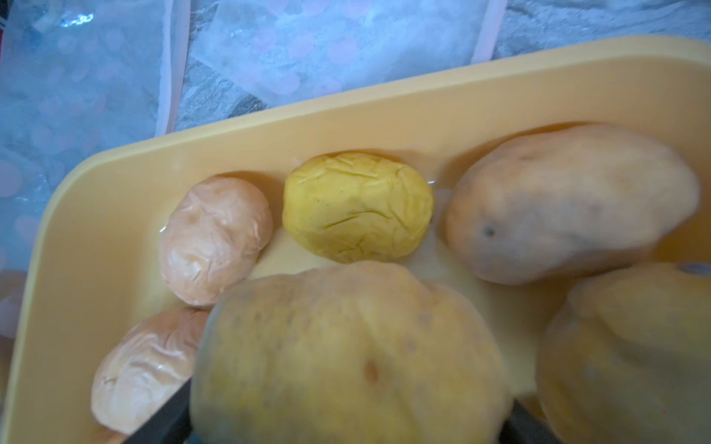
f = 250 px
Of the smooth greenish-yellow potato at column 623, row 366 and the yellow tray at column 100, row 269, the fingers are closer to the smooth greenish-yellow potato.
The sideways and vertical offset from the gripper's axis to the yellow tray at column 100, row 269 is 17.3 cm left and 2.1 cm down.
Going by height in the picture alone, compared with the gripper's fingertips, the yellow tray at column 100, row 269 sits higher.
